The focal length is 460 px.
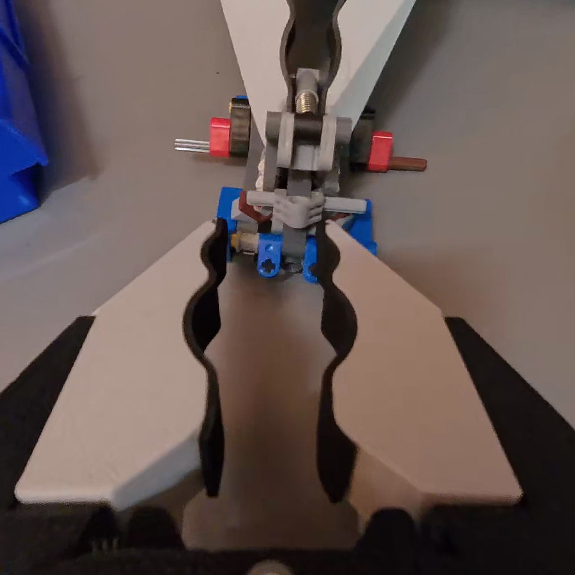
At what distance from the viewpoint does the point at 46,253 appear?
19.3 centimetres

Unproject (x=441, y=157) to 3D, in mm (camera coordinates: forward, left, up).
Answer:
(192, -63, 55)

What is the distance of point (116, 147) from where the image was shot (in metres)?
0.21

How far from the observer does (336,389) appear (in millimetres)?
80

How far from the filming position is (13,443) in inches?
2.74

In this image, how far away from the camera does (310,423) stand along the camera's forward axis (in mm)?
155

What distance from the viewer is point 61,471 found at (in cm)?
6.6

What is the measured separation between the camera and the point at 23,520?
60 mm

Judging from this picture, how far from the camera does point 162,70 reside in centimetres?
23.0

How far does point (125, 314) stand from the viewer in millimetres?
95
